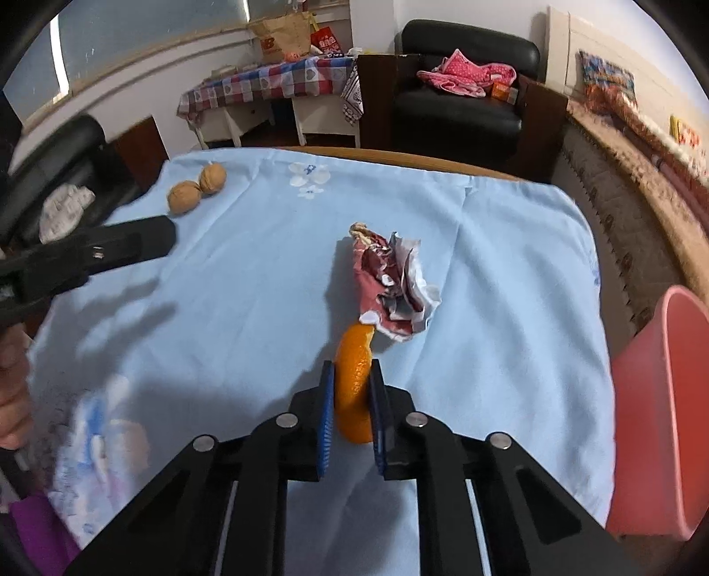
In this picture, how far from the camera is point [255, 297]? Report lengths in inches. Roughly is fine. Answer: ~7 in
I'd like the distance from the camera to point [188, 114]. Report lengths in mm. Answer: ~1299 mm
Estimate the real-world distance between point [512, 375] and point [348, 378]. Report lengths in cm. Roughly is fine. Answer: ~9 cm
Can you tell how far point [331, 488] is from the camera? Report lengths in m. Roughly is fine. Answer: ~0.11 m
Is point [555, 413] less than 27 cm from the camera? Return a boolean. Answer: True
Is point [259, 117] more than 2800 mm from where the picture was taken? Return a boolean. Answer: False
